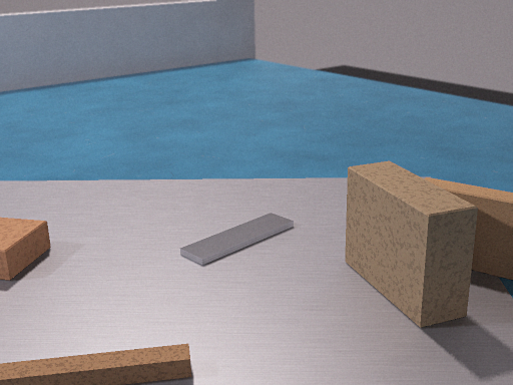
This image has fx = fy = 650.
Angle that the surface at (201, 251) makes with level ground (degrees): 0 degrees
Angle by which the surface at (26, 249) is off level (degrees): 90 degrees
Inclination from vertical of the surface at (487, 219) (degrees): 0 degrees
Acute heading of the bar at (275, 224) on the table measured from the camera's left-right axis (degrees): 44 degrees
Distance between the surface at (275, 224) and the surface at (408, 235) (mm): 132 mm
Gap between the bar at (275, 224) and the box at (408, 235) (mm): 59 mm
